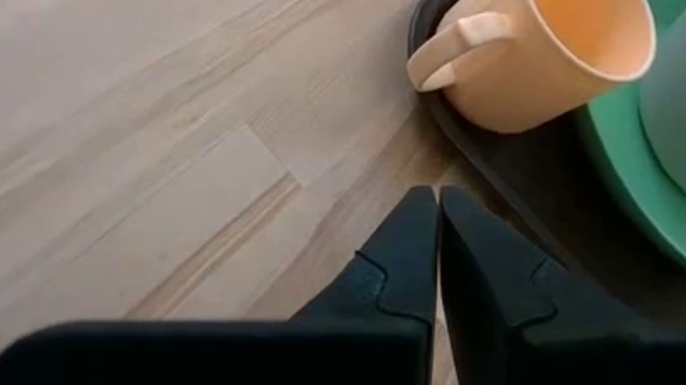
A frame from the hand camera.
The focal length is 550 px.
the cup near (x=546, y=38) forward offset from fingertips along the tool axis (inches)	5.8
